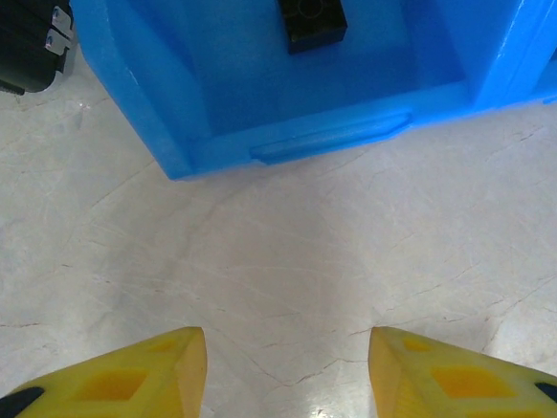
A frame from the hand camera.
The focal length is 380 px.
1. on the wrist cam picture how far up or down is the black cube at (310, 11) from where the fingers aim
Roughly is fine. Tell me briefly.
Roughly 8 centimetres up.
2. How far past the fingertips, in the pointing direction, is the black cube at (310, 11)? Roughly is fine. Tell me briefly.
The black cube at (310, 11) is 15 centimetres ahead.
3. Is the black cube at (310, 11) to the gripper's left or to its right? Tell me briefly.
For the black cube at (310, 11), it's right.
